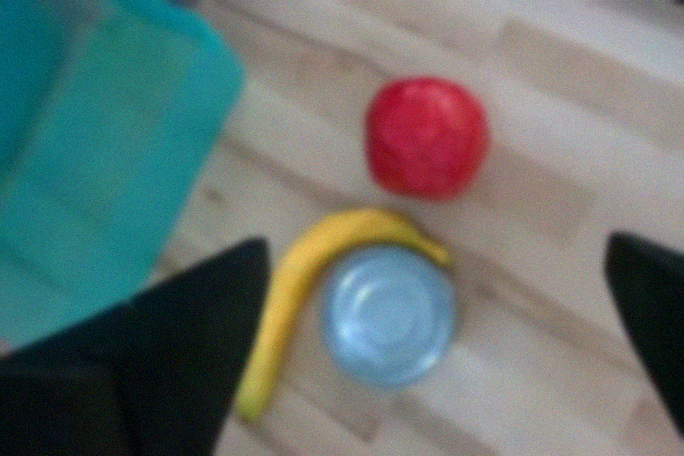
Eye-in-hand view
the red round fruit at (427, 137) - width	0.074m
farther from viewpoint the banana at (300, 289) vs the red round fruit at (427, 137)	the banana
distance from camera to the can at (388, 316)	0.310m
